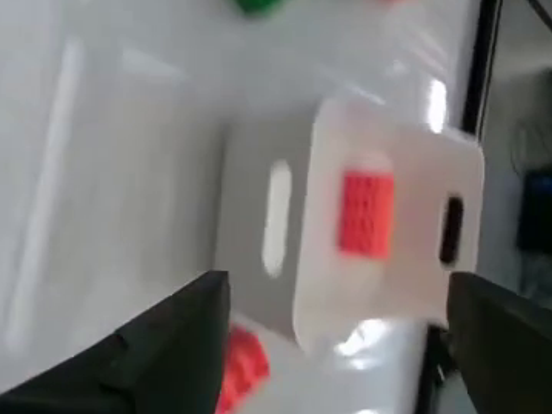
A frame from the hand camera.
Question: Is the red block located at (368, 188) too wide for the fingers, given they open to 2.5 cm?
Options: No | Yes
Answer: Yes

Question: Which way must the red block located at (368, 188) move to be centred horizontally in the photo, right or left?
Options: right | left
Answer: left

